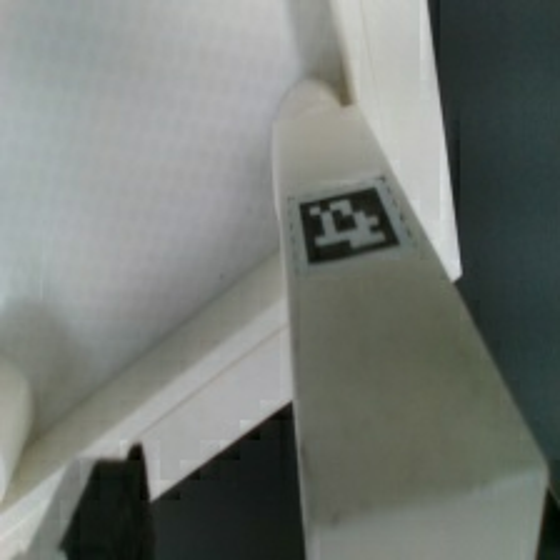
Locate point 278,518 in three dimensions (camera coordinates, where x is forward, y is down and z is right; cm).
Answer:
(23.0, 8.0, -0.3)

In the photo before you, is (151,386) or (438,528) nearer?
(438,528)

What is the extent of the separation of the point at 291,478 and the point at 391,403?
0.552ft

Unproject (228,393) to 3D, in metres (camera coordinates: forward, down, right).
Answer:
(0.173, 0.029, -0.024)

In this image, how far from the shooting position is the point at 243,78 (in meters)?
0.162

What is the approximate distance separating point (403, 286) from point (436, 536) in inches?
1.23

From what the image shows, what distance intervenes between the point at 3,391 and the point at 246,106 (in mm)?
130

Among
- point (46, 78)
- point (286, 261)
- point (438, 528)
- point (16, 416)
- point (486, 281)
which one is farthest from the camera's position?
point (486, 281)

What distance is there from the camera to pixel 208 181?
0.172 metres

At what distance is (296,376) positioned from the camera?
0.072 meters

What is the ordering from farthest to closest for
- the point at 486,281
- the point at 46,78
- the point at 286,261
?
the point at 486,281, the point at 46,78, the point at 286,261

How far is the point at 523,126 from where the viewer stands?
179 millimetres

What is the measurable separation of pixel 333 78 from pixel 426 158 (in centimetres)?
4.2

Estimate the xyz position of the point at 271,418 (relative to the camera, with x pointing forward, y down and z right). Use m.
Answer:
(0.211, 0.043, -0.007)

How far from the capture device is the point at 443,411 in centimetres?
6.1

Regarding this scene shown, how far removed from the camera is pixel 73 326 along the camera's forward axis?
185 mm

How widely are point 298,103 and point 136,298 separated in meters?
0.091

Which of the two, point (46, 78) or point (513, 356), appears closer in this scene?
point (46, 78)

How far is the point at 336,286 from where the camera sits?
8.4 centimetres

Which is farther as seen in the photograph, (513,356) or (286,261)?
(513,356)

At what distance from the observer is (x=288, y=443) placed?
0.216 meters

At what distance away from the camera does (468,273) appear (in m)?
0.197
